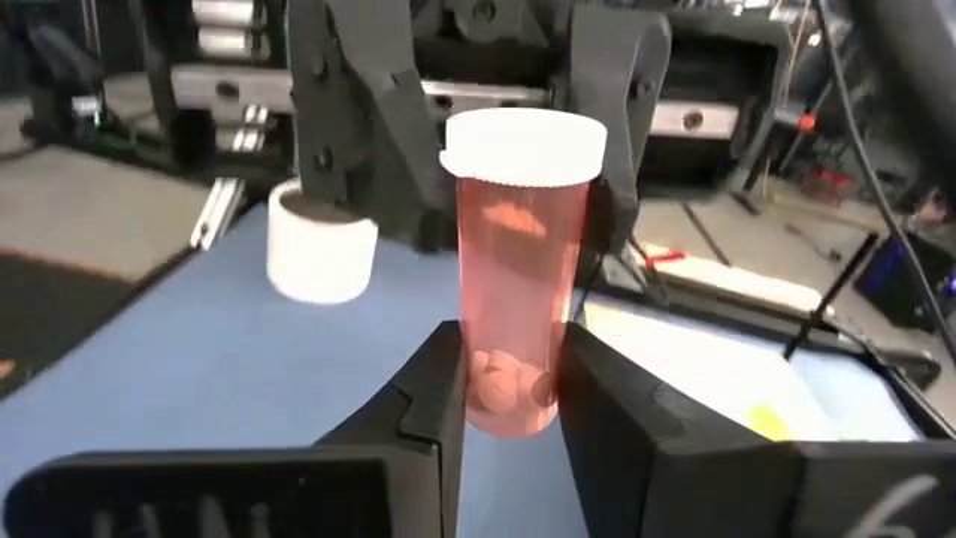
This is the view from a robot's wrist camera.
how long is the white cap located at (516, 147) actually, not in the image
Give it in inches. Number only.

0.9

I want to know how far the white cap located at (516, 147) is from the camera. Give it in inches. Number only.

2.8

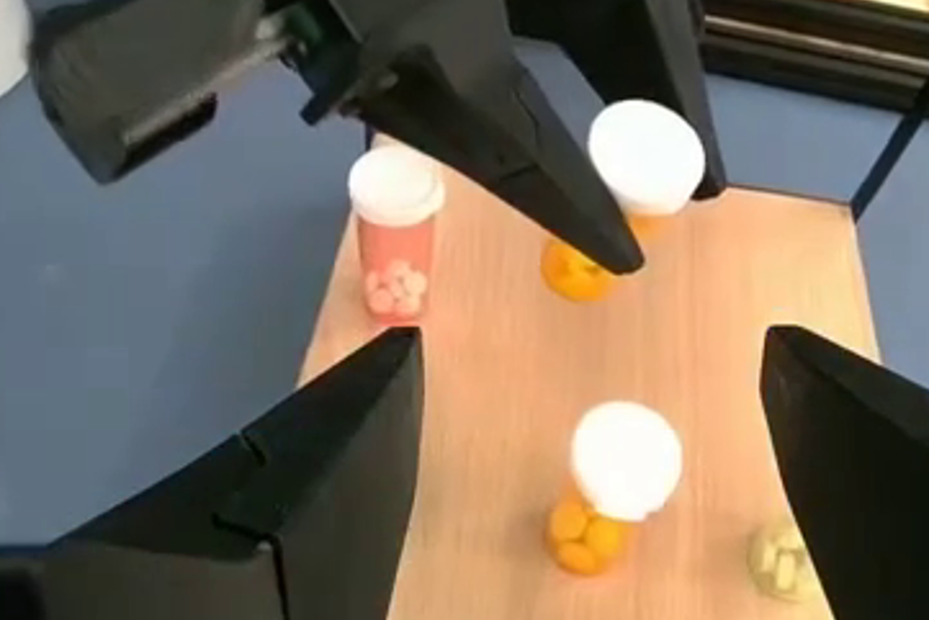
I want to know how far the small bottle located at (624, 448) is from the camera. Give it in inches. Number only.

7.7

